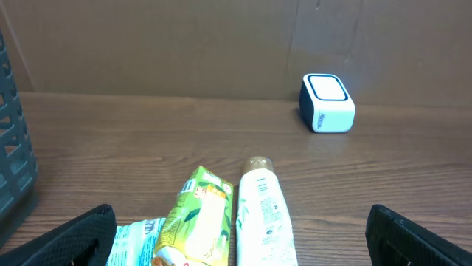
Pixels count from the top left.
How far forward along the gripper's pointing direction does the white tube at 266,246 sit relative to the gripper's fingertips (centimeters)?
Roughly 8.6 cm ahead of the tips.
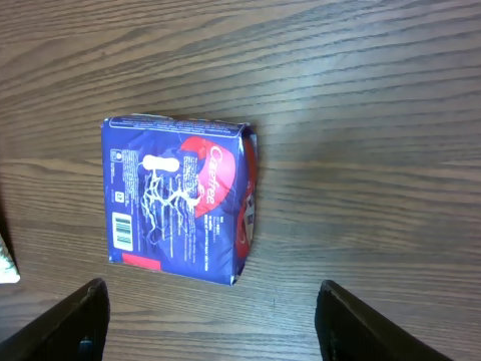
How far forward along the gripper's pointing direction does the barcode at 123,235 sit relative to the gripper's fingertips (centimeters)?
Roughly 15.7 cm ahead of the tips.
